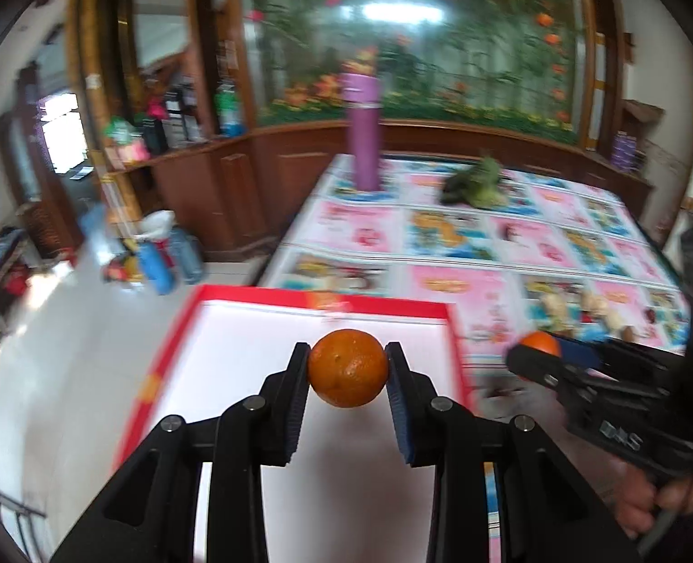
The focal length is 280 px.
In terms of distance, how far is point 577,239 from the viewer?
1.214ft

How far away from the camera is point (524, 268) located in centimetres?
32.4

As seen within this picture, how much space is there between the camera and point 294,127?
1158mm

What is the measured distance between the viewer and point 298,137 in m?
1.199

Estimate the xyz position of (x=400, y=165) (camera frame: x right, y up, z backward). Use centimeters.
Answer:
(12.4, 26.5, -59.5)

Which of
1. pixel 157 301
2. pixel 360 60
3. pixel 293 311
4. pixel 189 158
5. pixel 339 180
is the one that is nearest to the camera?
pixel 293 311

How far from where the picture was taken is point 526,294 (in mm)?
290

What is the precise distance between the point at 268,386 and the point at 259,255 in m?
1.606

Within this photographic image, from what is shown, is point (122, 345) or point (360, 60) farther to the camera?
point (122, 345)

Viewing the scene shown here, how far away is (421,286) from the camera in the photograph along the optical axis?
0.315 m

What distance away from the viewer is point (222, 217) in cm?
138.1

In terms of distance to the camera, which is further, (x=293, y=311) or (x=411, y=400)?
(x=293, y=311)

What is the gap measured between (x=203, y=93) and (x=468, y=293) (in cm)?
149.9

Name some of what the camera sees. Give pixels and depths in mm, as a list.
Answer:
- red-rimmed tray (385, 305): 263 mm

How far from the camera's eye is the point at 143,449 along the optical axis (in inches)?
2.03

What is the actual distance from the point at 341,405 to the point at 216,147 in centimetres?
139.3

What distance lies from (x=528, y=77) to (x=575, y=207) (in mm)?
1044

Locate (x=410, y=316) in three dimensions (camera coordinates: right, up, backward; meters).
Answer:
(0.062, -0.034, -0.266)
